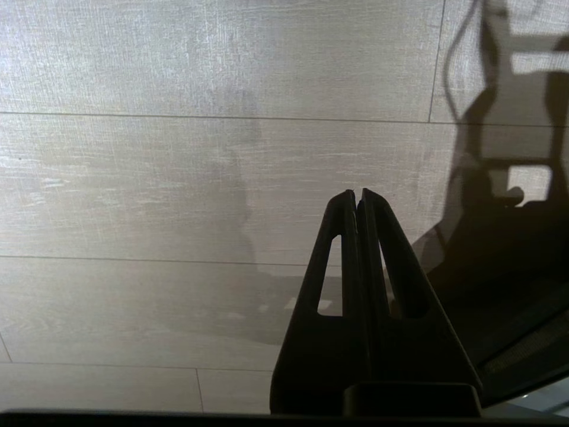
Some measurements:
**Question:** I need to know which of the point at <261, 158> and the point at <40, 235> is farther from the camera.
**Answer:** the point at <40, 235>

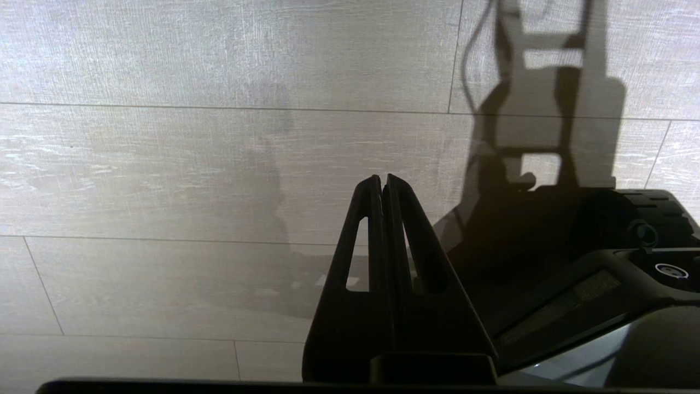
**Question:** I need to know which of the point at <644, 193> and the point at <225, 276> is farther from the camera.
**Answer:** the point at <225, 276>

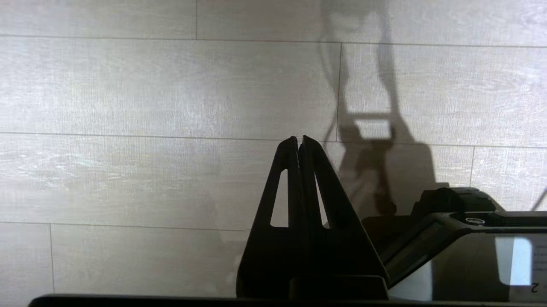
**Question:** I need to know which of the point at <226, 123> and the point at <527, 272> is farther from the camera.
**Answer:** the point at <226, 123>

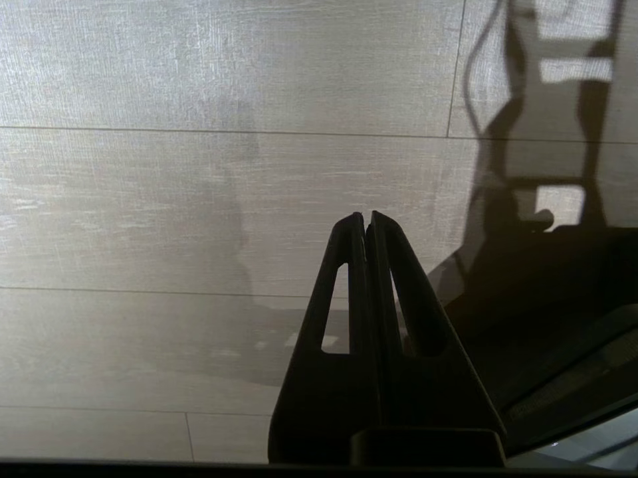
**Question:** I need to know which of the point at <177, 453> and the point at <207, 94> is farther from the camera.
**Answer:** the point at <177, 453>

